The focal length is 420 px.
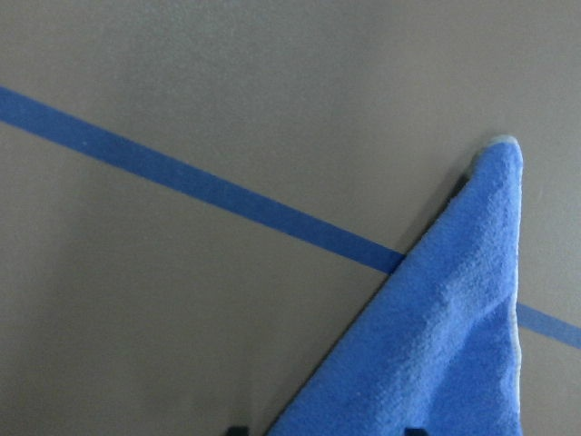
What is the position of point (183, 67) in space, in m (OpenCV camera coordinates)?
(-0.038, -0.052, 0.147)

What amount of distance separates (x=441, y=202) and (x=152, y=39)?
0.437 ft

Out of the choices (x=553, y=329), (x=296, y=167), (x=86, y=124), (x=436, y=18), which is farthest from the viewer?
(x=553, y=329)

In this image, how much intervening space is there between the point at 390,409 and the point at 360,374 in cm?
1.6

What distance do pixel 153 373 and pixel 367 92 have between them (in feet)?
0.44

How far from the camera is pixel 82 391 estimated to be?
13.4 centimetres

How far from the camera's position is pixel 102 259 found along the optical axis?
0.449 feet

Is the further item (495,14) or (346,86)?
(495,14)

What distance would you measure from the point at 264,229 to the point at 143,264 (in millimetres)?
44

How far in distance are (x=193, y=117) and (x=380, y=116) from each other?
0.252ft

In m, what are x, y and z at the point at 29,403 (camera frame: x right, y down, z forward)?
(-0.081, 0.058, 0.129)

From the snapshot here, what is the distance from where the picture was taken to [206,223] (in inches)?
5.86

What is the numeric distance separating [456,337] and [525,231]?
72mm

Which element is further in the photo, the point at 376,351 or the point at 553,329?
the point at 553,329

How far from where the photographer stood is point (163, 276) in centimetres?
14.4

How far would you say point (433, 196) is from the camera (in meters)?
0.18

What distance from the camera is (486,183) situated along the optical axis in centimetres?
17.3

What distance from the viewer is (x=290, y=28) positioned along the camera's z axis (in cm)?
16.1

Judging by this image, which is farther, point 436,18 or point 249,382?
point 436,18

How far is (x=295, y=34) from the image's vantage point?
0.530 feet

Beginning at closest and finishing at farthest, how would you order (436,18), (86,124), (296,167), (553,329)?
(86,124) → (296,167) → (436,18) → (553,329)

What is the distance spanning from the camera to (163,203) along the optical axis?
144 millimetres

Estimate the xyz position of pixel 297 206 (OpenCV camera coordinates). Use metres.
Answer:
(0.002, -0.004, 0.161)
